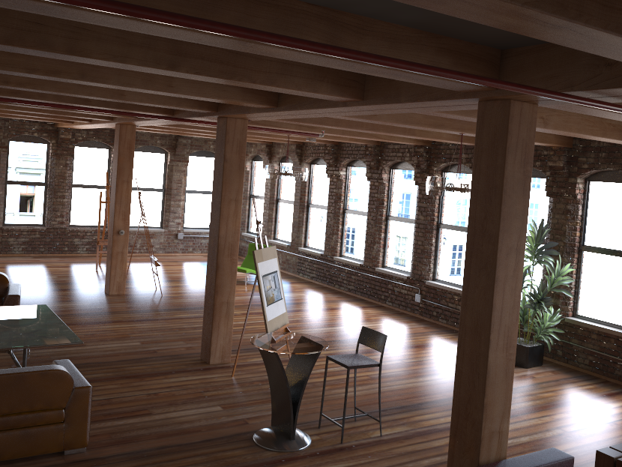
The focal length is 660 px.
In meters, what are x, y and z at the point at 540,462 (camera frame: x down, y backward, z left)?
(1.59, -4.70, -1.60)

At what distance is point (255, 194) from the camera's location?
17954 millimetres

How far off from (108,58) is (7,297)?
18.3 ft

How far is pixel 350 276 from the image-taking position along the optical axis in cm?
1397

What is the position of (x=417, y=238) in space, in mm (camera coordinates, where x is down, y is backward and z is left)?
(94, -12226, -1966)

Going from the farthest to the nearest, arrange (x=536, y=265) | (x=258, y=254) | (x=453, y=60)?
1. (x=536, y=265)
2. (x=258, y=254)
3. (x=453, y=60)

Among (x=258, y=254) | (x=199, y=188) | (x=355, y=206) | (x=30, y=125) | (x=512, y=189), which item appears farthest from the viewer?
(x=199, y=188)

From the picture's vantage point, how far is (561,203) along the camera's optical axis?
9.63 metres

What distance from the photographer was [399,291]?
12.6m

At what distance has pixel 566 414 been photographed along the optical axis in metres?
7.55

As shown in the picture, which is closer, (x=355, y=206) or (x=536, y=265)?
(x=536, y=265)

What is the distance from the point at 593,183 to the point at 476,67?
600 centimetres

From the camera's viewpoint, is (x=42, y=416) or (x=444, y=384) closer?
(x=42, y=416)

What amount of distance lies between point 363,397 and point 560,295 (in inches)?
149

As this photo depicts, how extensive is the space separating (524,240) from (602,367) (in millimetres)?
5395

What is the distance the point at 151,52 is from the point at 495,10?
9.35 feet

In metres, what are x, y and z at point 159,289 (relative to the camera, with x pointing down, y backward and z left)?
(1.08, -12.91, 2.93)

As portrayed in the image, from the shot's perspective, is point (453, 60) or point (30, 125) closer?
point (453, 60)

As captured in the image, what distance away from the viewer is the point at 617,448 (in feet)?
17.0

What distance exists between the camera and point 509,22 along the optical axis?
2.52 m

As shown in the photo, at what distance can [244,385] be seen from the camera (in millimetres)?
7689

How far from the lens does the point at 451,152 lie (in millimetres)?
11455

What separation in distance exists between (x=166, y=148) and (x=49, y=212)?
10.8 ft
